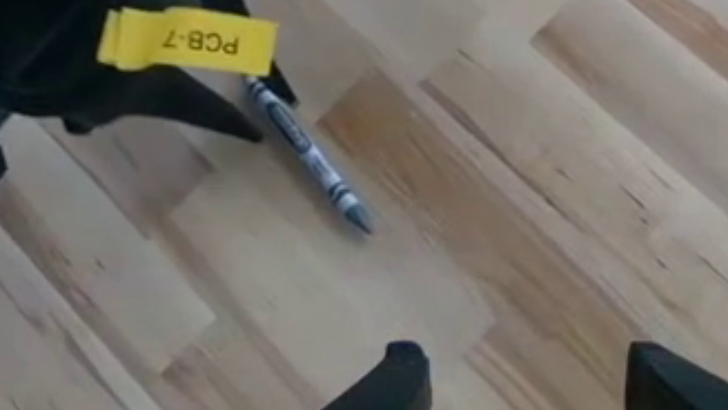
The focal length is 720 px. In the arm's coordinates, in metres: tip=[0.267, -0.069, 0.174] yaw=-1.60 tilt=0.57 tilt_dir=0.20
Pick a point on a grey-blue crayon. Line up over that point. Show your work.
Grey-blue crayon: pixel (274, 108)
Where the gripper would land: (561, 385)
Offset right in the image ≈ -0.121 m
Offset up in the image ≈ 0.118 m
Image right, in the arm's axes = (cos(yaw), sin(yaw)) = (cos(-1.60), sin(-1.60)) = (-0.029, -1.000)
Image up, in the arm's axes = (-sin(yaw), cos(yaw)) = (1.000, -0.029)
Move = offset right × image right + offset up × image up = -0.121 × (-0.029, -1.000) + 0.118 × (1.000, -0.029) = (0.122, 0.118) m
Goal = tip + move = (0.267, -0.069) + (0.122, 0.118) = (0.389, 0.049) m
Distance to move = √(0.122² + 0.118²) = 0.170 m
Lined up to begin with (within 0.02 m)? 0.170 ≥ 0.02, so no
